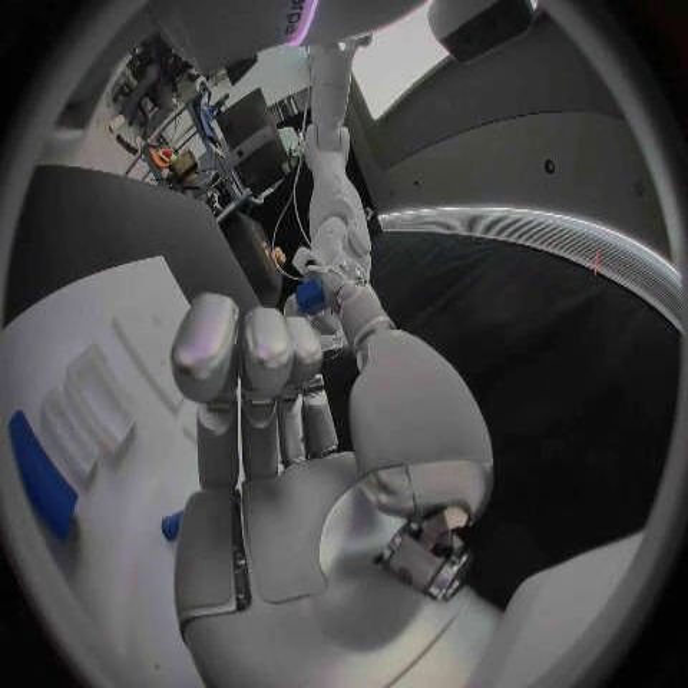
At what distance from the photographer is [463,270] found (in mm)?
1225

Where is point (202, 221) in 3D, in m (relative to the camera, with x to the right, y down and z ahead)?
(-0.405, -0.291, 0.454)

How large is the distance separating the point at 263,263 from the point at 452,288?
133.2 cm

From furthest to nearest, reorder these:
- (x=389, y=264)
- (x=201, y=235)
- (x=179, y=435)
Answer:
(x=389, y=264) → (x=201, y=235) → (x=179, y=435)

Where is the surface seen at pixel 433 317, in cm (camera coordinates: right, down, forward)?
(59.4, -12.9, 112.5)

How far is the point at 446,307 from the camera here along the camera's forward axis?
111.3 cm

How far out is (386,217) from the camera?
244.6cm

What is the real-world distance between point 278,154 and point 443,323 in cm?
128.5

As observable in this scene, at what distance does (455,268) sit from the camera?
1288 mm

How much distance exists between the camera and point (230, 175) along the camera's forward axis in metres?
0.896

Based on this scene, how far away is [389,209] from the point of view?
230.6 cm

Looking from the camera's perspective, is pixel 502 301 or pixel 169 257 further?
pixel 502 301

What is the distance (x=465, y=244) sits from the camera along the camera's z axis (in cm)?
139.7

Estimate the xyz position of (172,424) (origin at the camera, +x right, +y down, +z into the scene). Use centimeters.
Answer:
(-17.9, 7.1, 15.8)

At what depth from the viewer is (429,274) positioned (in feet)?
4.673

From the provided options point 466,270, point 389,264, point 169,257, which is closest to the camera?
point 169,257

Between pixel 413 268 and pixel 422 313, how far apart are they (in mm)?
547

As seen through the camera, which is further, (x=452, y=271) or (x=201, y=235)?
(x=452, y=271)

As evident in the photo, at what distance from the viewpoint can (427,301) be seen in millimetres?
1242

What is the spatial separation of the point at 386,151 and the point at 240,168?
1.631 meters

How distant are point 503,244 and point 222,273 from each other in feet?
5.863

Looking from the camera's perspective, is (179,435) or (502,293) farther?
(502,293)

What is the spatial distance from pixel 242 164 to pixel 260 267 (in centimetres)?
57.0
